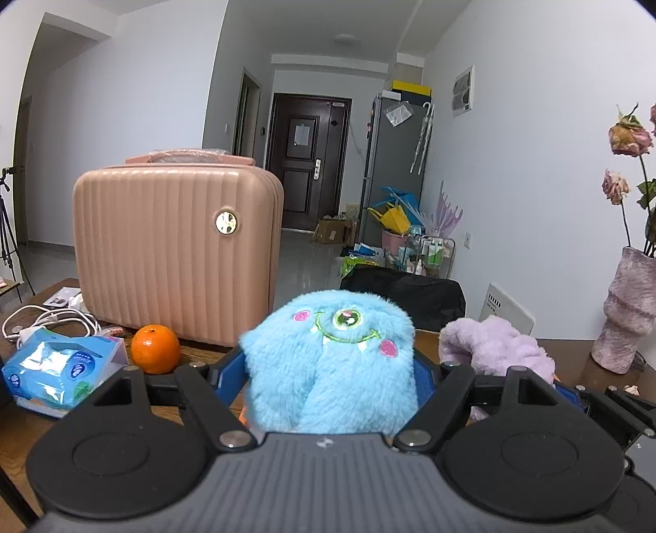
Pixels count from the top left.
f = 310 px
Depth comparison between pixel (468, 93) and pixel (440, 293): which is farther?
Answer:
pixel (468, 93)
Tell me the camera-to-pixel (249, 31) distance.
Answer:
2.5 m
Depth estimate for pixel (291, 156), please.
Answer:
4.4 m
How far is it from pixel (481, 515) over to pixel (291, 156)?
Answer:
4.8 m
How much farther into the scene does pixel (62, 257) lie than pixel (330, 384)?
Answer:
2.4 m
